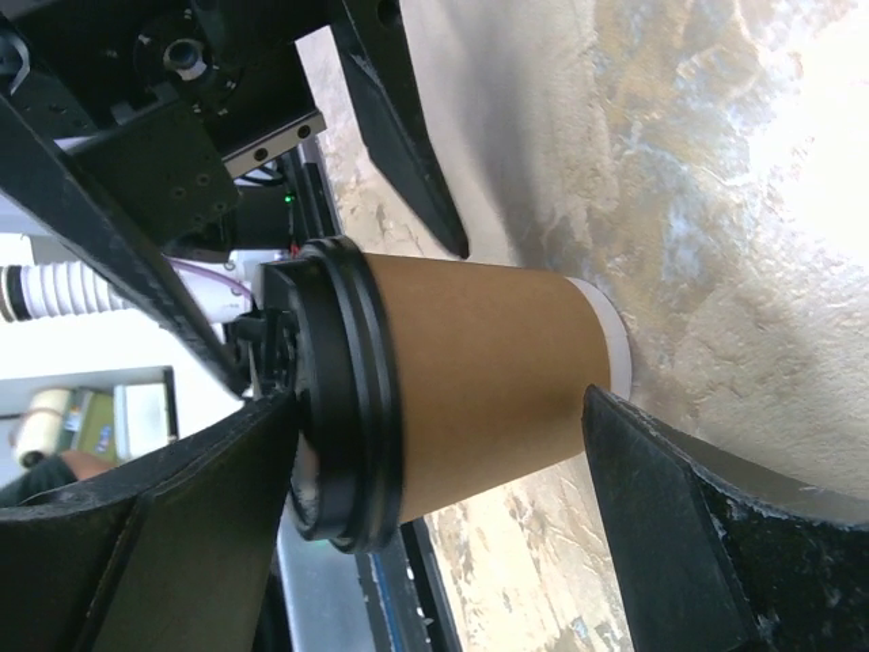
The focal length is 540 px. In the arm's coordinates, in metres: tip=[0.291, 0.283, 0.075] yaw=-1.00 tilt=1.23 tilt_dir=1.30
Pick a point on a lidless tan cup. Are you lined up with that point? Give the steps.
Lidless tan cup: pixel (444, 374)
Where the gripper would land, going straight down: (608, 379)
Gap right in the image ≈ 0.016 m (as if seen from straight overhead; perspective puts the point's pixel left of the landing spot)
Gap up in the image ≈ 0.010 m
Image right, in the arm's axes = (cos(yaw), sin(yaw)) = (cos(-1.00), sin(-1.00)) = (0.540, -0.841)
Image up, in the arm's axes = (-sin(yaw), cos(yaw)) = (0.841, 0.540)
Move = gap right * image right + gap up * image up = 0.016 * (0.540, -0.841) + 0.010 * (0.841, 0.540) = (0.017, -0.008) m
Target = tip + move = (0.291, 0.283) + (0.017, -0.008) = (0.308, 0.275) m
Length of the move = sqrt(0.017^2 + (-0.008)^2) = 0.019 m
Lined up (within 0.02 m)? 0.019 < 0.02, so yes
